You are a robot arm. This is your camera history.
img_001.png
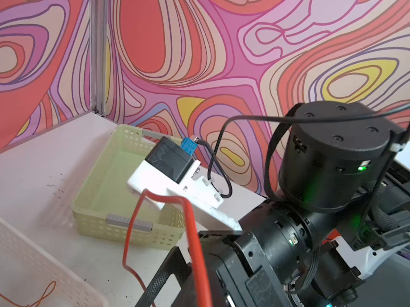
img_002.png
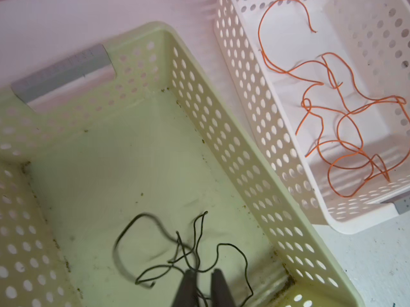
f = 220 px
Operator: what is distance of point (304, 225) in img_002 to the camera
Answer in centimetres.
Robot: 16.9cm.
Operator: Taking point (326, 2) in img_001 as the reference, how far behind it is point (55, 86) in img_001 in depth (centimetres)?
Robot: 14.0cm.
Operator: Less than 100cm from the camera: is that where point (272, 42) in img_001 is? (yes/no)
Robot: Yes.
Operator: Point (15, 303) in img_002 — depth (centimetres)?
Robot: 14.1cm.
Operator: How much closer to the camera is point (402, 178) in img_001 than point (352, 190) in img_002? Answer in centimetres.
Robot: 5.2cm.
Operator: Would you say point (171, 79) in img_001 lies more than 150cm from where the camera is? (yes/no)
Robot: No.
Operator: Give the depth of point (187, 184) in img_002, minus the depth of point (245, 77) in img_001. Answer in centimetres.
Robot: -35.0cm.
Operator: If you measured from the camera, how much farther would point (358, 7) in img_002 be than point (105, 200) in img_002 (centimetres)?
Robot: 7.3cm.
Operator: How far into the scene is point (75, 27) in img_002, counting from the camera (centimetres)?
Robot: 29.8cm.
